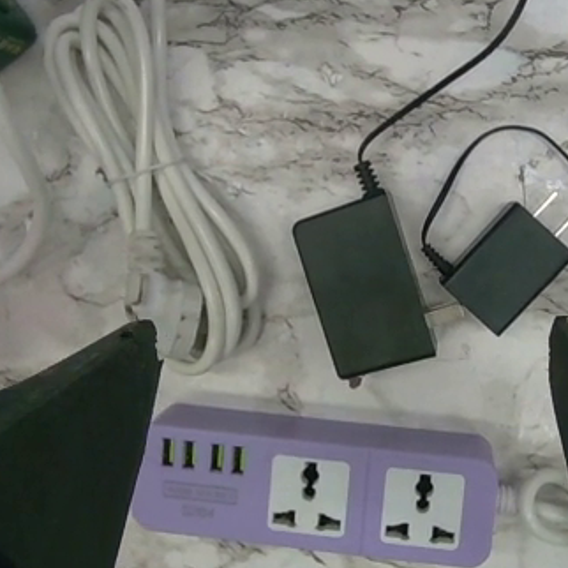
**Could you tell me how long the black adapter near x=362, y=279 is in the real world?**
About 71 mm

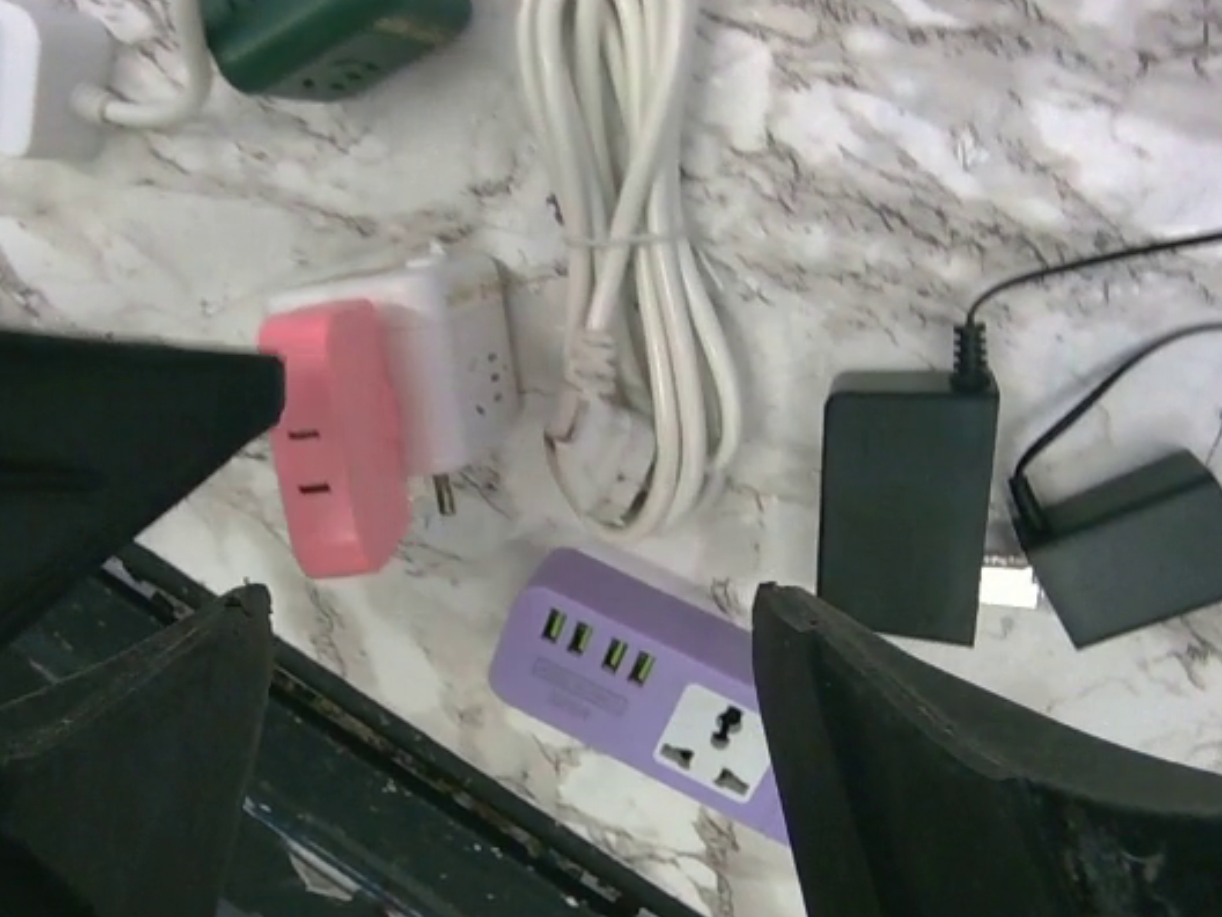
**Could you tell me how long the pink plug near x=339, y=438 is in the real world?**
About 63 mm

